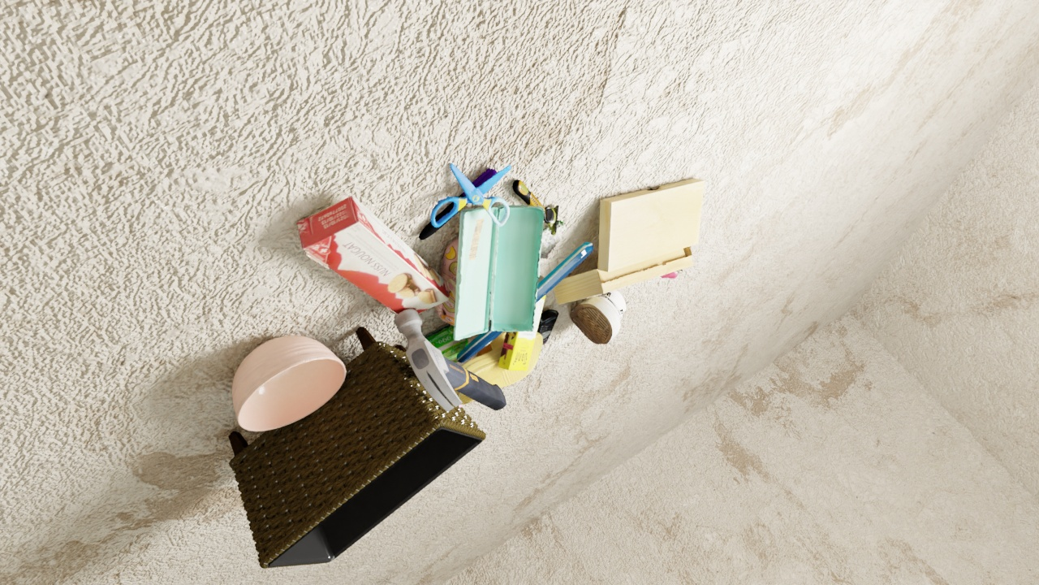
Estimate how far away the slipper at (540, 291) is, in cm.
118.6
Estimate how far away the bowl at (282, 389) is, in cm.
98.2
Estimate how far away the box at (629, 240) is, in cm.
132.6
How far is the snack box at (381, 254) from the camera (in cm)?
93.9
